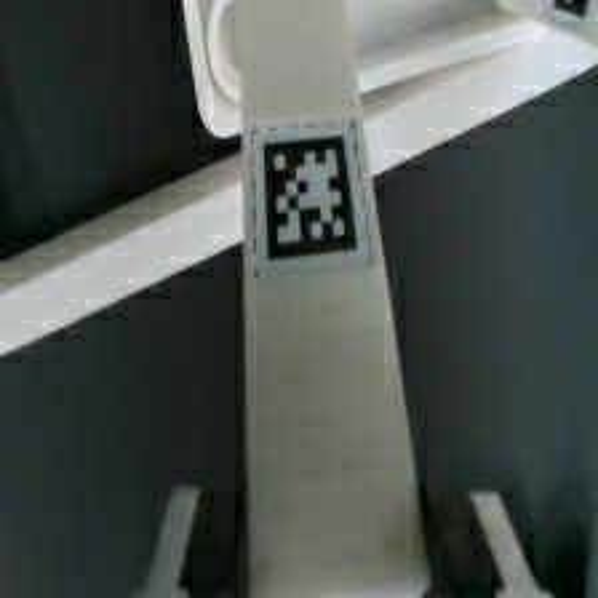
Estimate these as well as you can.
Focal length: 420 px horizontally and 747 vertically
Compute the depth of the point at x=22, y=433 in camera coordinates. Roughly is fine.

approximately 28 cm

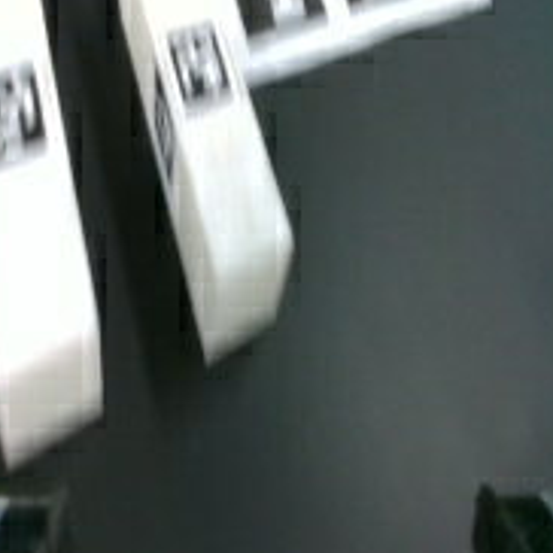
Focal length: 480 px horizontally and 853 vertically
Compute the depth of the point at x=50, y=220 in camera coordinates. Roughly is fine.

approximately 15 cm

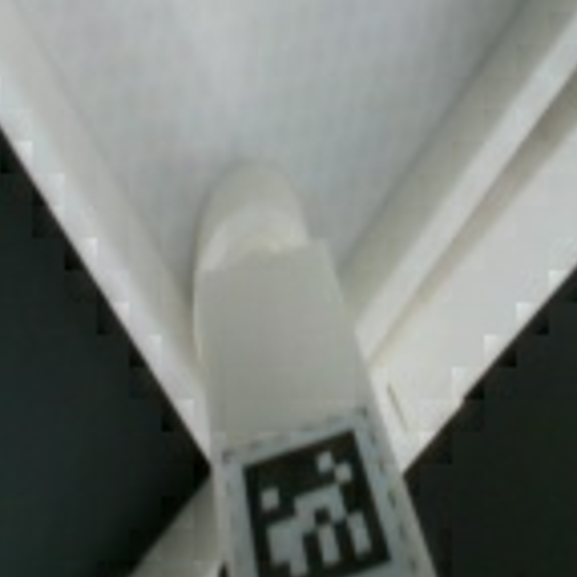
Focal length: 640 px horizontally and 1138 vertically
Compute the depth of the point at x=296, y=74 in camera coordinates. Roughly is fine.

approximately 18 cm

